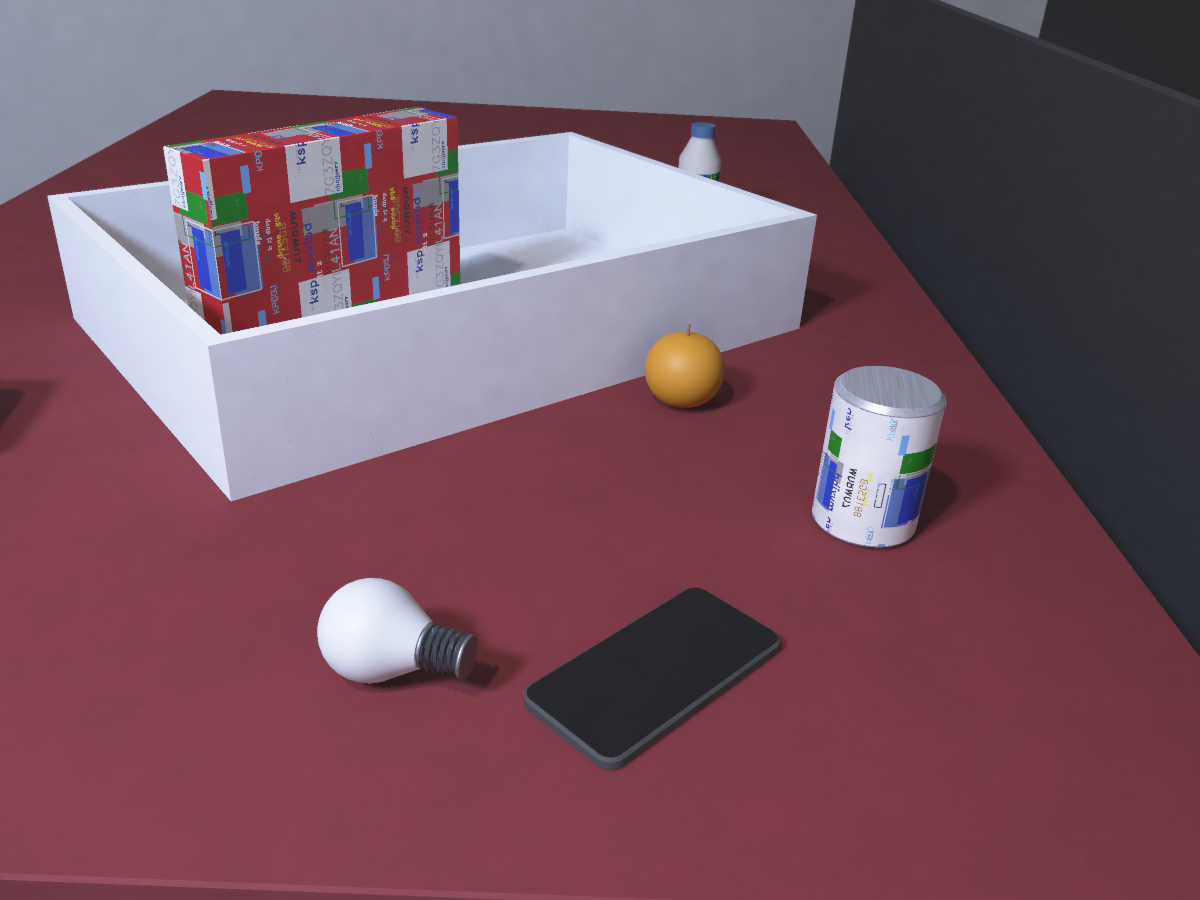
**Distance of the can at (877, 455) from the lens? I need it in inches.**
27 in

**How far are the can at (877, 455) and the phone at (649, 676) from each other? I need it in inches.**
9 in

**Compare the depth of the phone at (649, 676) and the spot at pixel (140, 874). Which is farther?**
The phone at (649, 676)

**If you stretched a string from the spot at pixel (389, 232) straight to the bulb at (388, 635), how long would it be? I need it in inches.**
20 in

